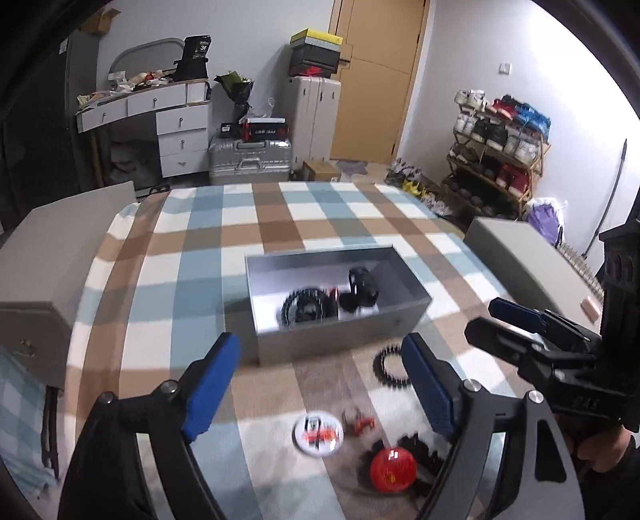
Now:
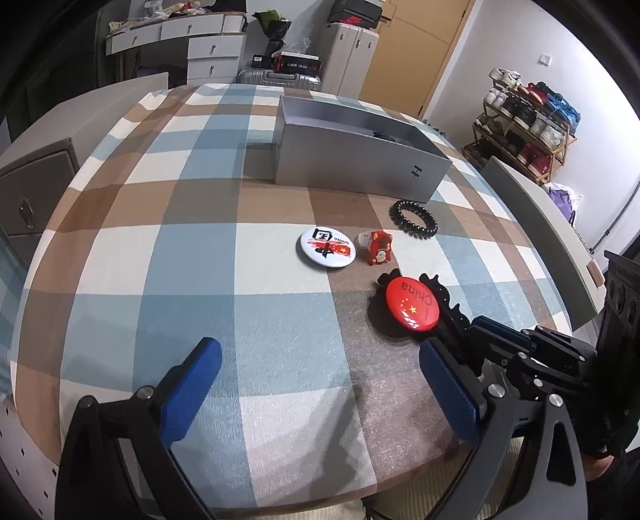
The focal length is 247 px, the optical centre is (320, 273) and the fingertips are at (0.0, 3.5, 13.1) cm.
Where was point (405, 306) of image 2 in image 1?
[389, 476]
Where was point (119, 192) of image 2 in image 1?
[119, 382]
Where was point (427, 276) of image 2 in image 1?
[407, 437]
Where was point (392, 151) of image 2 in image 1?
[369, 320]
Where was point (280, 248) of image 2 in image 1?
[279, 443]
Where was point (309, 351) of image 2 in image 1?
out of view
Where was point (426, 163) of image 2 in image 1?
[405, 314]
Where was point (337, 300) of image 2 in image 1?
[334, 482]
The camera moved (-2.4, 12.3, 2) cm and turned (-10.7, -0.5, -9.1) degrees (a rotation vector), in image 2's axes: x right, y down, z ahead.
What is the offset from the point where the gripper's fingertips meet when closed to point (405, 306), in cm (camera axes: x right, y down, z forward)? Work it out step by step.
In image 1: (389, 476)
Lens distortion: too large to triangulate
Estimated depth ≈ 15.1 cm
Right of the camera ≈ 5.5 cm
Down from the camera ≈ 2.1 cm
Offset = (right, down, depth) - fingertips = (5.5, 2.1, 15.1) - (0.0, 3.5, 13.1) = (5.5, -1.4, 2.0) cm
Is that point where the fingertips would close? no
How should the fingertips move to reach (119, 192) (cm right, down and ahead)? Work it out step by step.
In image 1: (119, 382)
Lens distortion: too large to triangulate
Estimated depth ≈ 17.1 cm
Right of the camera ≈ -19.7 cm
Down from the camera ≈ -7.9 cm
Offset = (right, down, depth) - fingertips = (-19.7, -7.9, 17.1) - (0.0, 3.5, 13.1) = (-19.7, -11.4, 4.0) cm
Is that point where the fingertips would close? no
